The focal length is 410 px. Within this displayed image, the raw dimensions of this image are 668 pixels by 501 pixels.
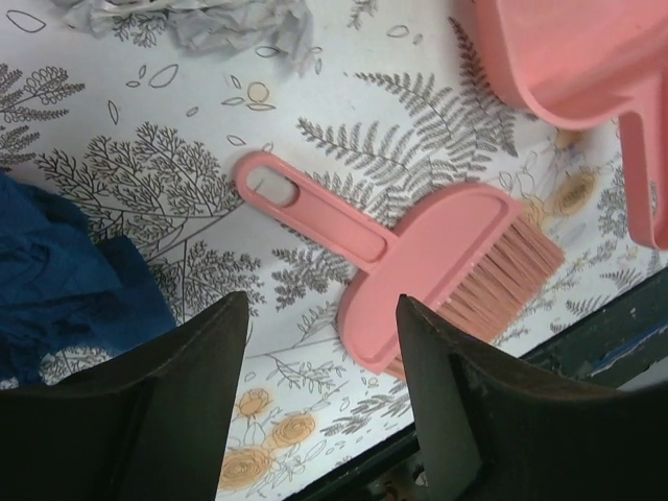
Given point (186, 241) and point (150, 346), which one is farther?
point (186, 241)

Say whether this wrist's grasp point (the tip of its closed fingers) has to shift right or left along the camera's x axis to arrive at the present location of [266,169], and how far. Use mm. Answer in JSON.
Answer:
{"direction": "left", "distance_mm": 22}

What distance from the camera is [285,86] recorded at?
0.151m

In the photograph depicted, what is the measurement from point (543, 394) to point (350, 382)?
19.3 centimetres

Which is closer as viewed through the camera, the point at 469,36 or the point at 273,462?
the point at 469,36

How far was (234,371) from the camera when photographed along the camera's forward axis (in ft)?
0.420

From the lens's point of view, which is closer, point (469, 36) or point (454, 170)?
point (469, 36)

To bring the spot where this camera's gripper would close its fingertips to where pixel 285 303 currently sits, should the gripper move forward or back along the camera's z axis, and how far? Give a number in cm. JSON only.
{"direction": "forward", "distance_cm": 5.0}

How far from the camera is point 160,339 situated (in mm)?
98

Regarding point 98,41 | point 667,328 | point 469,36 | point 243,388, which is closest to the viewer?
point 98,41

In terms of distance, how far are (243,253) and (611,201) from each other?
221 millimetres

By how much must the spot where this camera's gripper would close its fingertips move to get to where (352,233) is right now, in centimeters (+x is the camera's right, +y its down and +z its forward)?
(1.3, -2.8, 3.8)

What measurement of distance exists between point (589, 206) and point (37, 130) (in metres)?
0.273

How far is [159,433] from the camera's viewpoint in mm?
72

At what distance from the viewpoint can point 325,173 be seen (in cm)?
17.4

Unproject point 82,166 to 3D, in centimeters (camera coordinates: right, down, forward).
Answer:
(-8.5, -3.1, 14.1)

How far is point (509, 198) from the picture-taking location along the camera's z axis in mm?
205

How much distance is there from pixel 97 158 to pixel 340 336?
13.8 centimetres

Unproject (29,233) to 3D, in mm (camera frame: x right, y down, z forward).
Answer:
(-85, -6, 116)

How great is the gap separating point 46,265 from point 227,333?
0.066 metres

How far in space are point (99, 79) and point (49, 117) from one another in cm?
2.0

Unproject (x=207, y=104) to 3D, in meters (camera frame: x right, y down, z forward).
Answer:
(-0.042, -0.053, 0.145)

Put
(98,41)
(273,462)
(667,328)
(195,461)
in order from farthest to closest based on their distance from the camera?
1. (667,328)
2. (273,462)
3. (98,41)
4. (195,461)

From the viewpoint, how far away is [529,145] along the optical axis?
20.3cm

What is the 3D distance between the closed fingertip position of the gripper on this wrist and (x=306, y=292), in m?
0.052

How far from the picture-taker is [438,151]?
7.36 inches

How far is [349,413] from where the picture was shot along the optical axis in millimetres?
259
